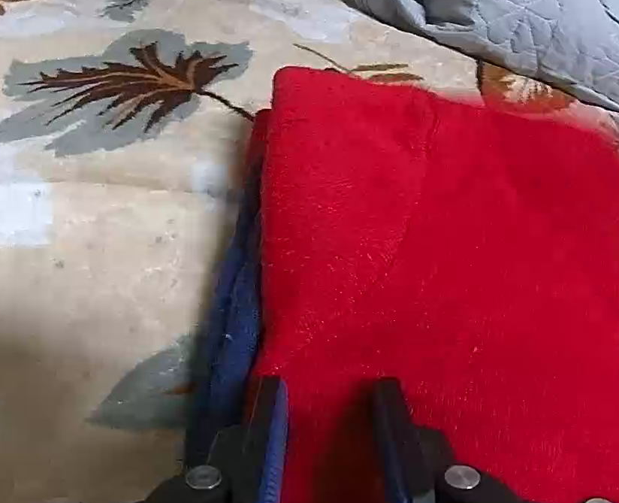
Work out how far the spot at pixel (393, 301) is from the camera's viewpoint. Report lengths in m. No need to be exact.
0.14 metres
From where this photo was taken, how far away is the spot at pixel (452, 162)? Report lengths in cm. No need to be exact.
18 centimetres
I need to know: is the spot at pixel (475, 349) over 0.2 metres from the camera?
no
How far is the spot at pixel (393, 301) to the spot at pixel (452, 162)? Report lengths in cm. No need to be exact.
7 centimetres
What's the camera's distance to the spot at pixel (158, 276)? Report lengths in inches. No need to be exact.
6 inches
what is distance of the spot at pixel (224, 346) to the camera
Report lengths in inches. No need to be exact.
5 inches
